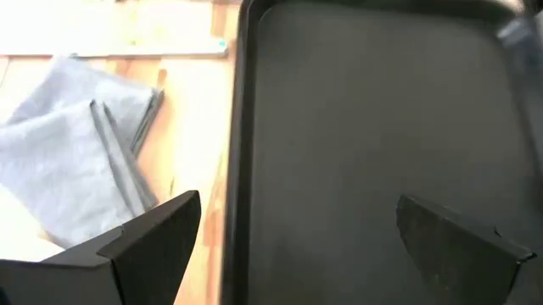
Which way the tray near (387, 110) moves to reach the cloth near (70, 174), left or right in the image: left.
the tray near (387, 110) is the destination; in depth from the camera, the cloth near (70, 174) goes farther
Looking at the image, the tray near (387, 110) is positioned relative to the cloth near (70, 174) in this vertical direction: up.
